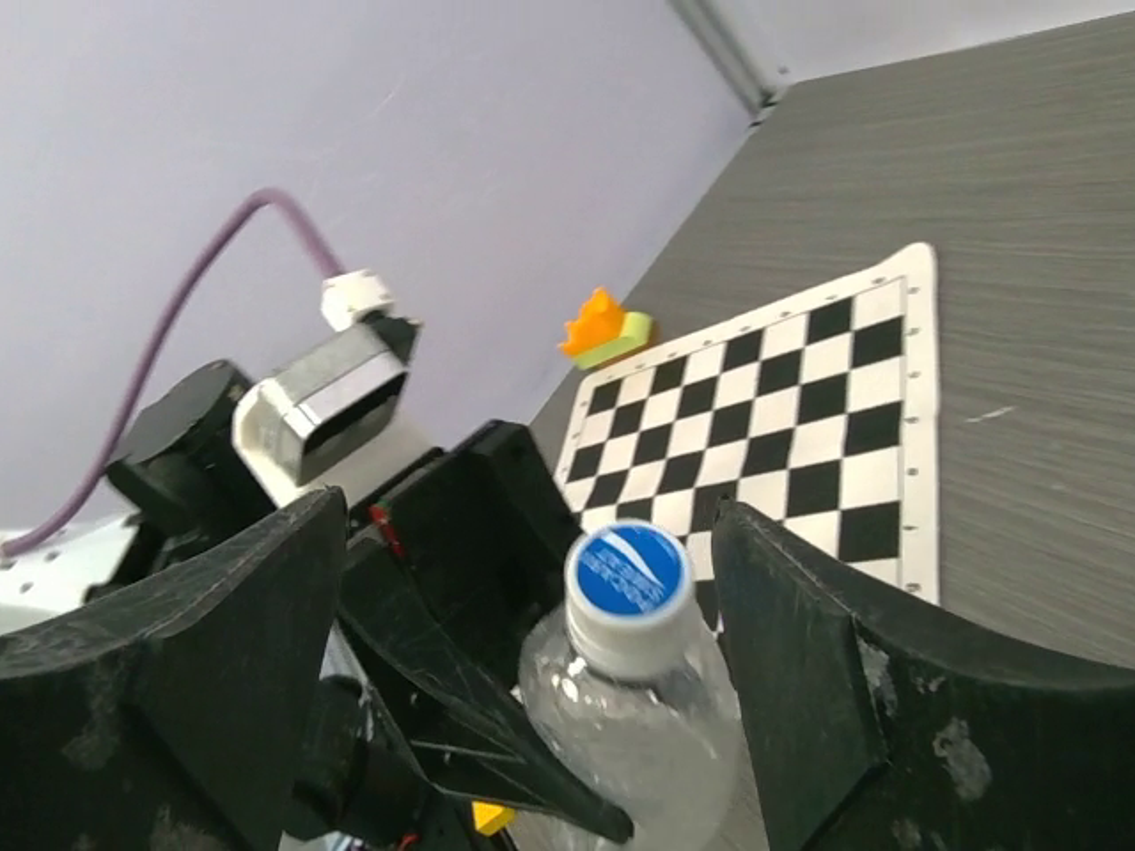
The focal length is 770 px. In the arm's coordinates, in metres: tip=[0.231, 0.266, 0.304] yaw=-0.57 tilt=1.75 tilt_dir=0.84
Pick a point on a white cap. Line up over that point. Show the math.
White cap: at (626, 559)
Spot straight below the gripper: (662, 624)
Gap right in the image: about -0.001 m
Gap up in the image: about 0.015 m
Image right, in the arm's axes = (cos(yaw), sin(yaw)) = (cos(-0.57), sin(-0.57)) = (0.842, -0.540)
Image up, in the arm's axes = (-sin(yaw), cos(yaw)) = (0.540, 0.842)
Move = gap right * image right + gap up * image up = -0.001 * (0.842, -0.540) + 0.015 * (0.540, 0.842) = (0.007, 0.013) m
Goal = tip + move = (0.231, 0.266) + (0.007, 0.013) = (0.238, 0.279) m
Length of the move = sqrt(0.007^2 + 0.013^2) = 0.015 m
Already lined up (within 0.02 m)? 0.015 < 0.02, so yes
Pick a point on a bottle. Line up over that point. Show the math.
Bottle: at (626, 690)
Spot straight below the gripper: (662, 624)
Gap right in the image: about -0.028 m
Gap up in the image: about 0.008 m (as if seen from straight overhead; perspective puts the point's pixel below the landing spot)
Image right, in the arm's axes = (cos(yaw), sin(yaw)) = (cos(-0.57), sin(-0.57)) = (0.842, -0.540)
Image up, in the arm's axes = (-sin(yaw), cos(yaw)) = (0.540, 0.842)
Move = gap right * image right + gap up * image up = -0.028 * (0.842, -0.540) + 0.008 * (0.540, 0.842) = (-0.019, 0.022) m
Goal = tip + move = (0.231, 0.266) + (-0.019, 0.022) = (0.212, 0.288) m
Length of the move = sqrt((-0.019)^2 + 0.022^2) = 0.029 m
Already lined up (within 0.02 m)? 0.029 >= 0.02, so no
